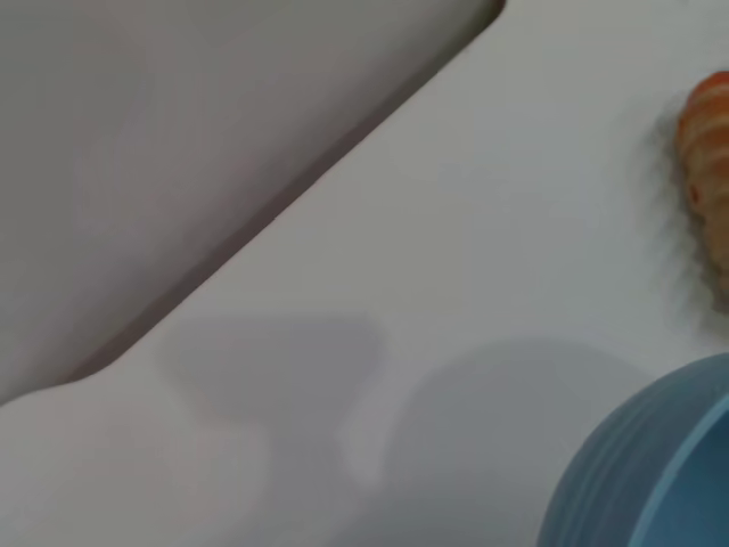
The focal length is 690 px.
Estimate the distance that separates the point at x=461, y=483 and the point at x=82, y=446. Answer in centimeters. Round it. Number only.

18

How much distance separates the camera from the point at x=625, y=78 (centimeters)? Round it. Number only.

41

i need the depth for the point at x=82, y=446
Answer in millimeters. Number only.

330

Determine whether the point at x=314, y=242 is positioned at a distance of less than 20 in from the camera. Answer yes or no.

yes

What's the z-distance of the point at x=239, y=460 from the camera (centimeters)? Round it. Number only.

32

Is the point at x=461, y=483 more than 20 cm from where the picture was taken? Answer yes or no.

yes

